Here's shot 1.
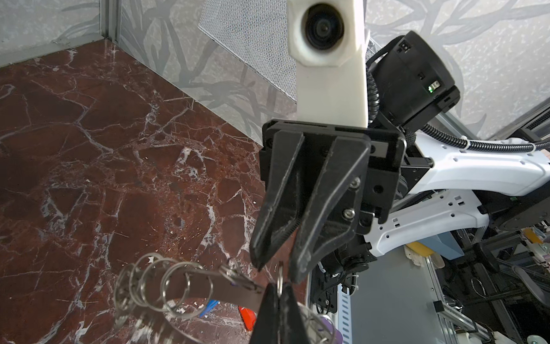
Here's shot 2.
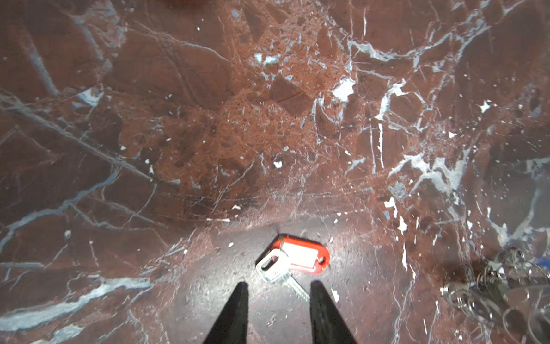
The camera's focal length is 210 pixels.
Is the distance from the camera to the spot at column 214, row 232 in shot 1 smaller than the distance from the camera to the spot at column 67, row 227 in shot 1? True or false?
false
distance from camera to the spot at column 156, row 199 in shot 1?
approx. 16.2 inches
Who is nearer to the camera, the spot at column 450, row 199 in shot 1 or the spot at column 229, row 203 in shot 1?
the spot at column 450, row 199 in shot 1
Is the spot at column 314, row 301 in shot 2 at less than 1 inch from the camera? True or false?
false
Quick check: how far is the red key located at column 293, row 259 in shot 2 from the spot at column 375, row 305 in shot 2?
approx. 3.7 inches
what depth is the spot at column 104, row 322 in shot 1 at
approx. 11.3 inches
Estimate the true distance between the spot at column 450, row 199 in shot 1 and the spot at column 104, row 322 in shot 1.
approx. 21.8 inches
